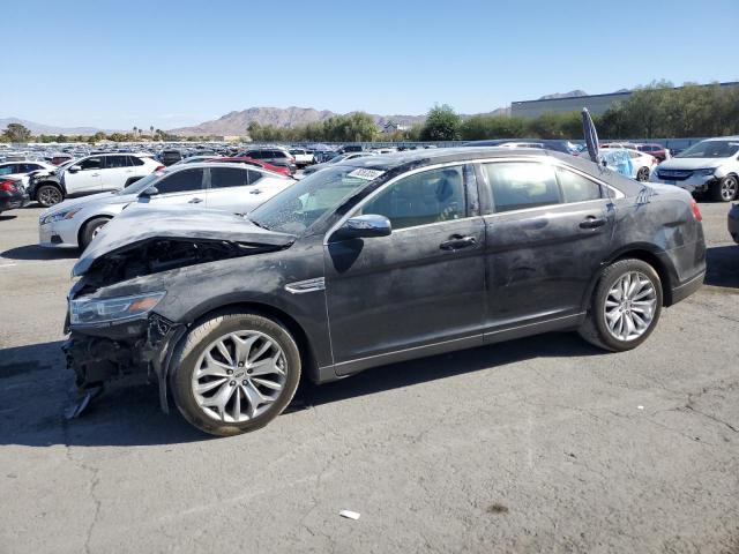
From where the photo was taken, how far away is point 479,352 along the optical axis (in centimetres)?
533

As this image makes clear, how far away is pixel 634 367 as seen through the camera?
4906mm

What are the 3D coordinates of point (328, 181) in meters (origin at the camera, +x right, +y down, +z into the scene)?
(-0.33, -0.76, 4.97)

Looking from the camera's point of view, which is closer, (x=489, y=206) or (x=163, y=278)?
(x=163, y=278)

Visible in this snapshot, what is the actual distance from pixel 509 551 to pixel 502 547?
0.12 feet

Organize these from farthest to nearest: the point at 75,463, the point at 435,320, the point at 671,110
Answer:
the point at 671,110
the point at 435,320
the point at 75,463

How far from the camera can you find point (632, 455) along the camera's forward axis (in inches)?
142

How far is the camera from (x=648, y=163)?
74.0ft

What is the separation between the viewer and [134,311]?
12.5 feet

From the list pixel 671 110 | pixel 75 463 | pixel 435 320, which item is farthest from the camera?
pixel 671 110

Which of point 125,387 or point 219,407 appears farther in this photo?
point 125,387

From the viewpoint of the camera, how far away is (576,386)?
4594mm

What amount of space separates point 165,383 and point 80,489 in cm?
73

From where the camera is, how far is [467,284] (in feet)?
14.7

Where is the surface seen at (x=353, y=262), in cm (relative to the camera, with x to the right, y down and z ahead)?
(-10, -10, 414)

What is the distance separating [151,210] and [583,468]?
378cm

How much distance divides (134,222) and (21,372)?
1.73m

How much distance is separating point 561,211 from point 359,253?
1739 millimetres

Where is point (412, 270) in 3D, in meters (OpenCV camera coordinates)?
(0.30, -0.04, 4.30)

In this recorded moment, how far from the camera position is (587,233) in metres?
4.88

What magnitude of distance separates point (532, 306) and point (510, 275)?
0.33m

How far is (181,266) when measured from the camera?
4.07m
